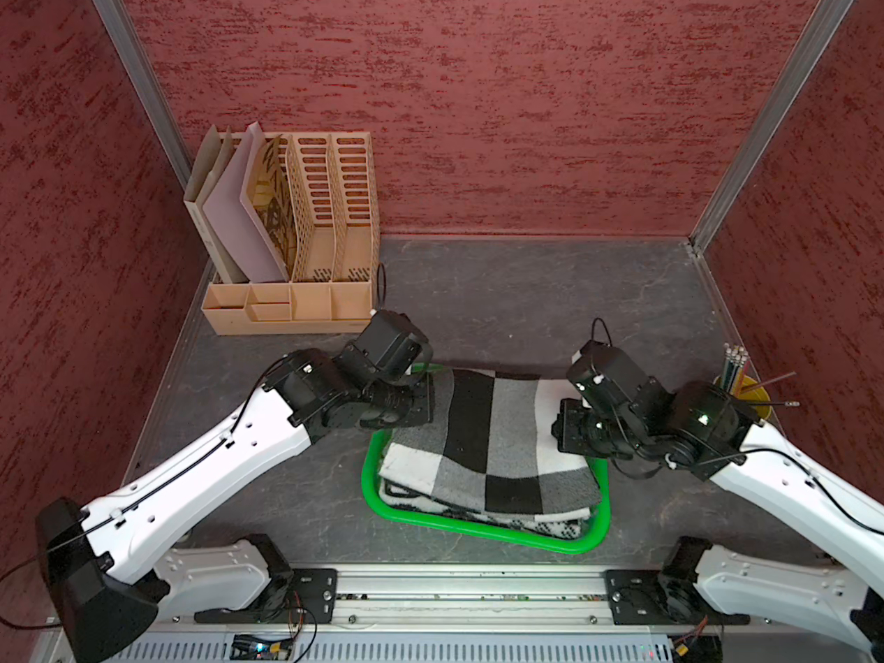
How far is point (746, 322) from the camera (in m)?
1.095
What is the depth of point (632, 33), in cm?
88.7
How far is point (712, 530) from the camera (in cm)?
82.6
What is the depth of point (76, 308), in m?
0.788
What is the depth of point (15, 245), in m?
0.671
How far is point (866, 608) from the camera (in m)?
0.477
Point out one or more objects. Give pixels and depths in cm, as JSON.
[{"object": "lilac folder", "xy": [244, 244], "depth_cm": 97.0}, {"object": "brown patterned book", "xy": [270, 190], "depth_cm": 102.6}]
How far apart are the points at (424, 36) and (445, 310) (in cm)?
53.5
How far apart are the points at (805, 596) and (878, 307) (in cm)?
48.2
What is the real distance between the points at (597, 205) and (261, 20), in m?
0.803
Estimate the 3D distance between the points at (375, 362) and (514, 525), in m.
0.395
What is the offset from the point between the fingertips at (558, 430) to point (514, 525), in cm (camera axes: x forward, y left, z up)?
2.1, 6.1, -14.6
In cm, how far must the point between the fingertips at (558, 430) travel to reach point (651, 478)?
16.4
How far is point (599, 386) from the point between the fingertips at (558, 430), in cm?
21.6
